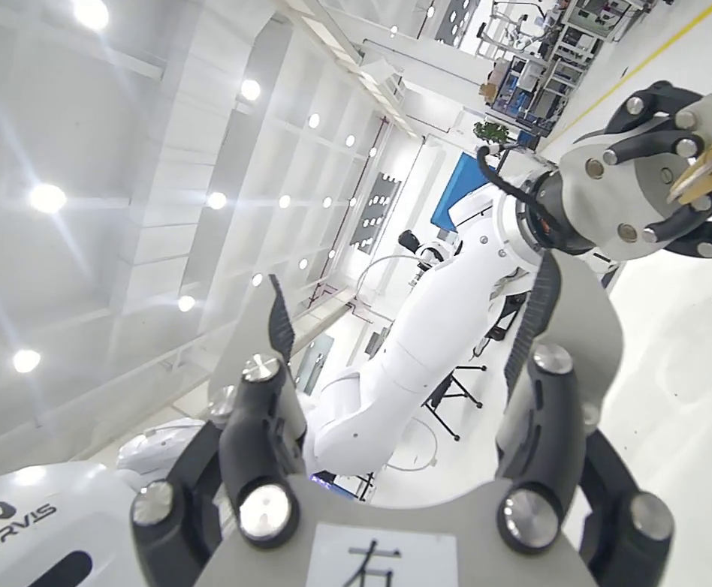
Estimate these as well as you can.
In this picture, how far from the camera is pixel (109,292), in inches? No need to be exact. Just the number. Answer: 169
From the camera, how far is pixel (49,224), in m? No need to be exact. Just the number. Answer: 3.34
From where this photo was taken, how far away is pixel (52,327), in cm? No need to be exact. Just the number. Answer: 385
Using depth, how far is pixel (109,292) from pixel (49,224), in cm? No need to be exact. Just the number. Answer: 113
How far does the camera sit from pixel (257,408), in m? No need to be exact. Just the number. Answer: 0.09
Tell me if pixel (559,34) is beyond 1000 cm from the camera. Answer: no
